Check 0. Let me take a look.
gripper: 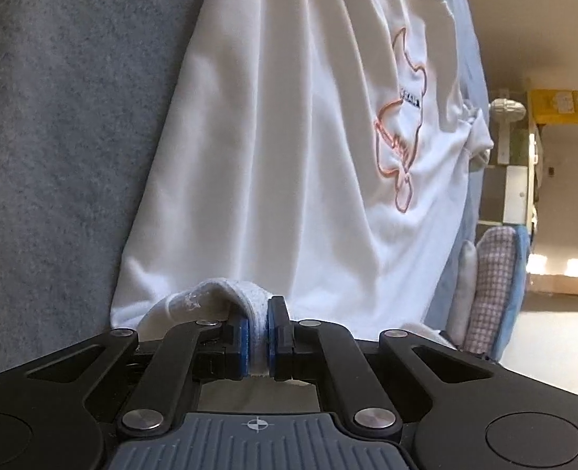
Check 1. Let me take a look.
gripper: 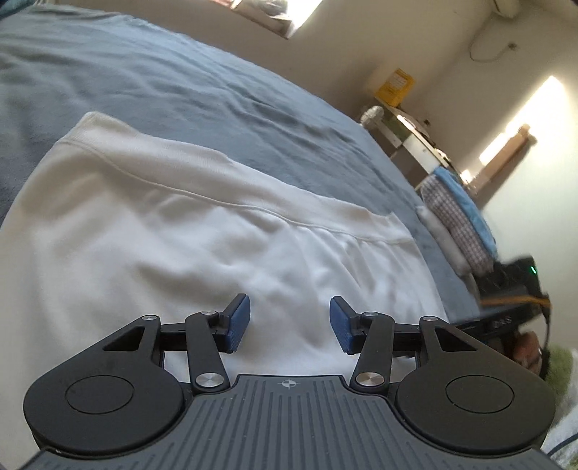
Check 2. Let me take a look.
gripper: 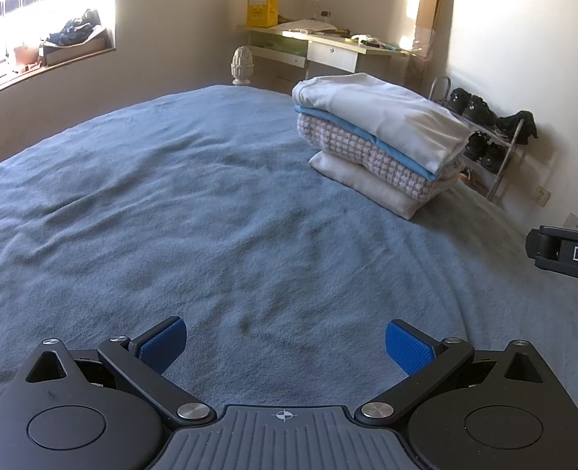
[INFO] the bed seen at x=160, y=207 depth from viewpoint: 0.485 metres.
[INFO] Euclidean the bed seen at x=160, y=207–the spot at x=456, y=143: 0.541 metres.
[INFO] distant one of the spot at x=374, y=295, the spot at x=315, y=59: The spot at x=315, y=59.
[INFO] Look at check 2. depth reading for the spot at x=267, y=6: 1.347 metres.
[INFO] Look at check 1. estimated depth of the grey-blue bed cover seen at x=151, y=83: 0.313 metres.
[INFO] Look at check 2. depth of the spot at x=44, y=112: 1.070 metres.
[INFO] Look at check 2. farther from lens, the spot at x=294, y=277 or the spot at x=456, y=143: The spot at x=456, y=143.
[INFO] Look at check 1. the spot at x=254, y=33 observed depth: 1.220 metres.
